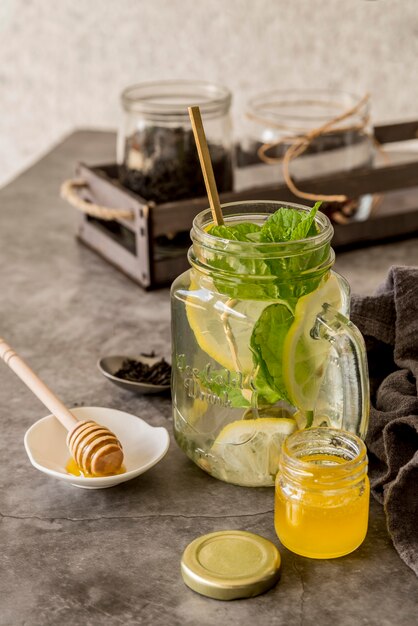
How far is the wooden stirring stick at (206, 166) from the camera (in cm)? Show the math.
Opposite edges: (193, 106), (219, 225)
Physical size ≈ 5.2 cm
Size in pixels = √((219 − 193)² + (225 − 106)²) = 122 px
Focal length ≈ 1600 px
Distance = focal length × physical size ÷ size in pixels = 1600 × 5.2 ÷ 122 = 68.2 cm
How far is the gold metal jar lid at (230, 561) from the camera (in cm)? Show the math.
Opposite edges: (180, 565), (281, 565)
Physical size ≈ 3.9 cm
Size in pixels = 281 − 180 = 101 px
Distance = focal length × physical size ÷ size in pixels = 1600 × 3.9 ÷ 101 = 61.8 cm
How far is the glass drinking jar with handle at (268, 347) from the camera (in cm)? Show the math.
Opposite edges: (208, 209), (209, 474)
Physical size ≈ 11.1 cm
Size in pixels = √((209 − 208)² + (474 − 209)²) = 265 px
Distance = focal length × physical size ÷ size in pixels = 1600 × 11.1 ÷ 265 = 67.0 cm
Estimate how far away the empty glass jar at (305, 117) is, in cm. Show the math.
Opposite edges: (236, 144), (372, 124)
Physical size ≈ 8.4 cm
Size in pixels = √((372 − 236)² + (144 − 124)²) = 137 px
Distance = focal length × physical size ÷ size in pixels = 1600 × 8.4 ÷ 137 = 98.1 cm
